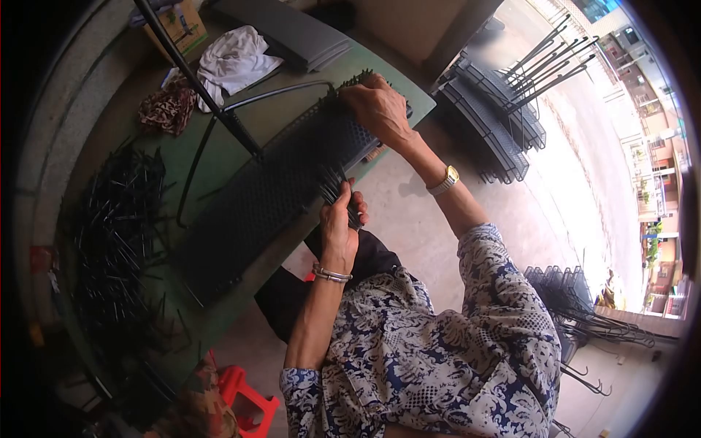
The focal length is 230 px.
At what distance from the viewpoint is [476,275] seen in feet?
0.969

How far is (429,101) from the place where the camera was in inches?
20.50

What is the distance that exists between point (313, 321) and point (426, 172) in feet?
0.970

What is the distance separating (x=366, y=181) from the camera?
3.751ft

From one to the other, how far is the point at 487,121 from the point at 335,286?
108.0 cm

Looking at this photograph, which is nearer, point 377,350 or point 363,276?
point 377,350

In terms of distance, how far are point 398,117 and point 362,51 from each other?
37.1 cm

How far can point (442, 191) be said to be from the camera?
35.8cm

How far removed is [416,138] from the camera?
332mm

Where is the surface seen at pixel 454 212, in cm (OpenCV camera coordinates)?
(17.5, -2.0, 37.2)

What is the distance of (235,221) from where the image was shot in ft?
1.273

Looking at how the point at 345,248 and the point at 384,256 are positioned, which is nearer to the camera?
the point at 345,248

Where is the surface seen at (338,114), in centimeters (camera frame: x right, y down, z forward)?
(-3.4, -21.8, 41.1)

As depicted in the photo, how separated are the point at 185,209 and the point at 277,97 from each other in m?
0.344

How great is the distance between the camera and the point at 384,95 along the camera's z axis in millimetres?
303

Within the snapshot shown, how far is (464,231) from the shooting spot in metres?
0.386

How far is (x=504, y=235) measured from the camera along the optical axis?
134.4cm

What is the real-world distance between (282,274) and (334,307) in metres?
0.325

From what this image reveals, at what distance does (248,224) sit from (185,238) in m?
0.157

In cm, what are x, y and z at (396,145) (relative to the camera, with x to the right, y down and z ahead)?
(6.3, -12.2, 33.2)
